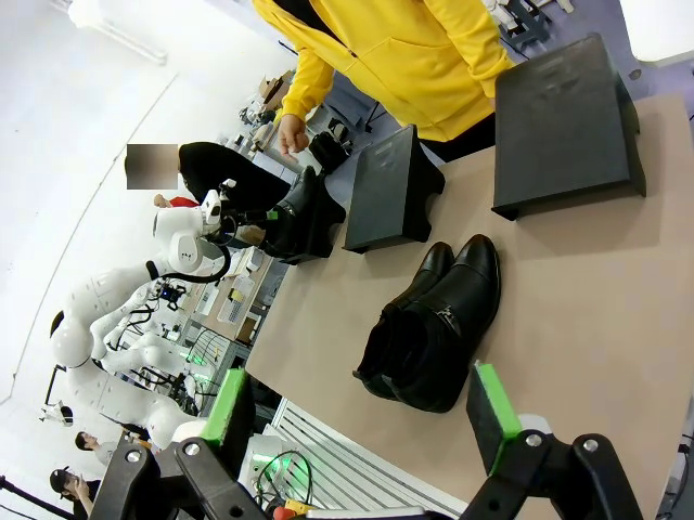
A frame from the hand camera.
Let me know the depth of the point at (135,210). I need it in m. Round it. The camera is 4.4 metres from the point at (135,210).
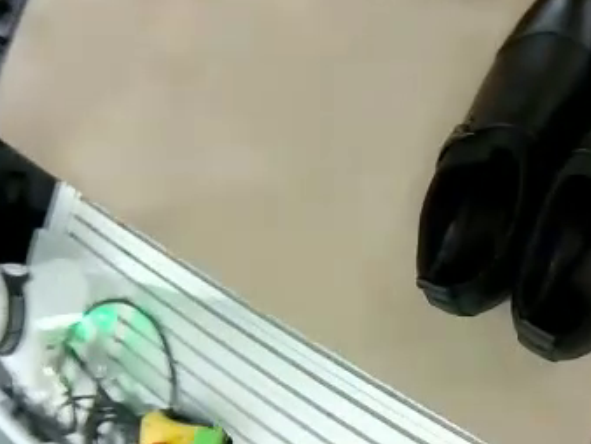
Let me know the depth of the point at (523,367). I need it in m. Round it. The camera is 0.4 metres from the point at (523,367).
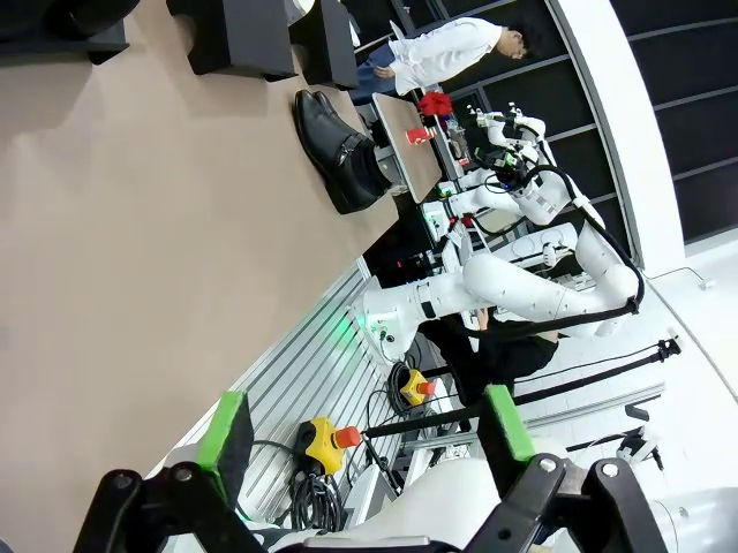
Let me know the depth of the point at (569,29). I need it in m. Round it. The camera is 3.2 metres from the point at (569,29).
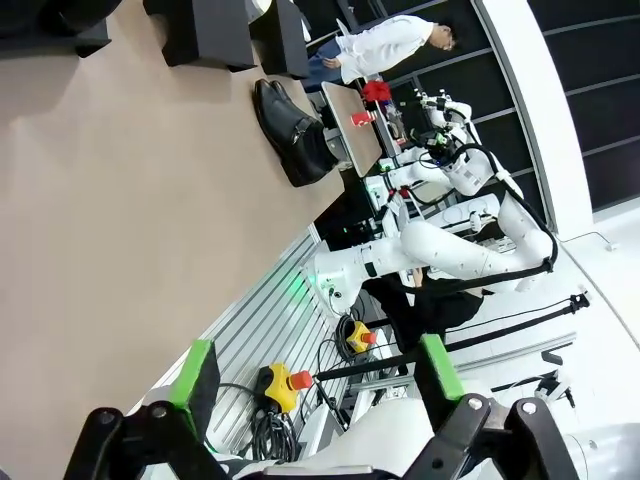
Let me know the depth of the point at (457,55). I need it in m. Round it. The camera is 3.6 metres from the point at (457,55).
